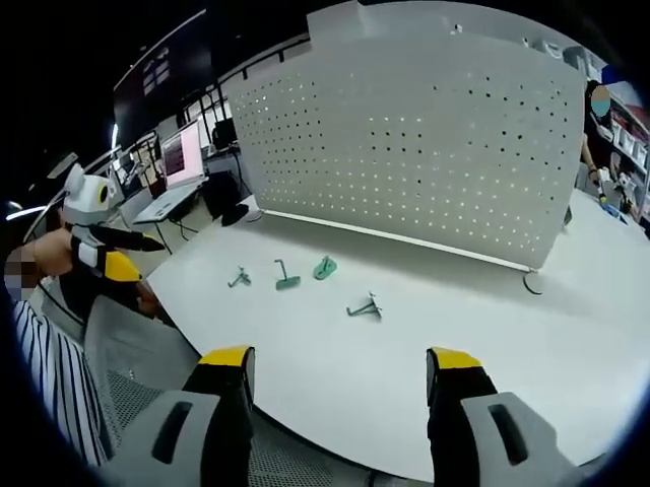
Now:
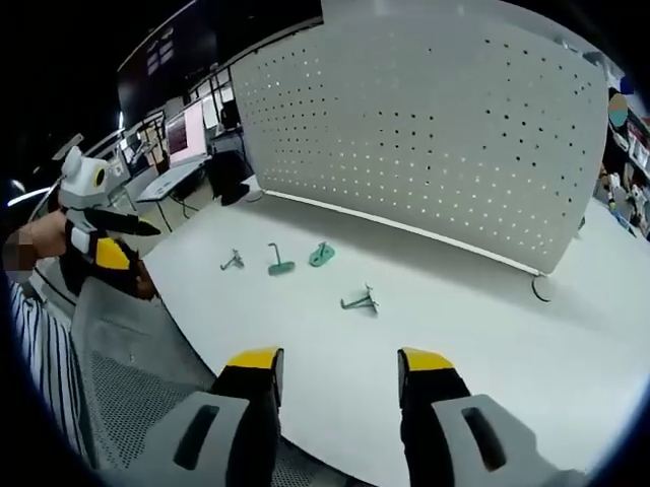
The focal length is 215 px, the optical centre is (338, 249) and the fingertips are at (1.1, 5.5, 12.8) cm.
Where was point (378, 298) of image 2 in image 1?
[380, 304]
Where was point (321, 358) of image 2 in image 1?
[332, 362]
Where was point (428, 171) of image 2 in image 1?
[418, 185]
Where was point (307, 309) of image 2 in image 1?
[315, 319]
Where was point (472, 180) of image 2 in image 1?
[460, 189]
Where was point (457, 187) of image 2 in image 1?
[446, 197]
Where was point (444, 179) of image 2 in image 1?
[434, 190]
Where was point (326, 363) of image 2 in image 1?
[338, 367]
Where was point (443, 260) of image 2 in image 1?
[439, 265]
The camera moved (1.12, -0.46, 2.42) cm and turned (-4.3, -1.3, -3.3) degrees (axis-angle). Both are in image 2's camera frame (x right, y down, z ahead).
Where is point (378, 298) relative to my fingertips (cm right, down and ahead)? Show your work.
Same point in image 1: (380, 304)
Lens distortion: small
Without the rotation = (380, 304) rotated by (4.3, 1.3, 3.3) degrees = (382, 290)
Shift in y = 290 - 298 = -8 px, too small to triangulate
Depth by eye ≈ 28.1 cm
Right of the camera ≈ 5.5 cm
Down from the camera ≈ 6.6 cm
From the fingertips = (right, down, depth) - fingertips = (5.5, 6.6, 28.1) - (1.1, 5.5, 12.8) = (4.4, 1.1, 15.3) cm
Between the fingers? no
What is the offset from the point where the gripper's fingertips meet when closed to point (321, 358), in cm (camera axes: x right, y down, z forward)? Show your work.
Same point in image 1: (332, 362)
Lens distortion: too large to triangulate
Depth by eye ≈ 22.6 cm
Right of the camera ≈ -1.9 cm
Down from the camera ≈ 12.6 cm
From the fingertips = (right, down, depth) - fingertips = (-1.9, 12.6, 22.6) - (1.1, 5.5, 12.8) = (-3.0, 7.1, 9.8) cm
Between the fingers? no
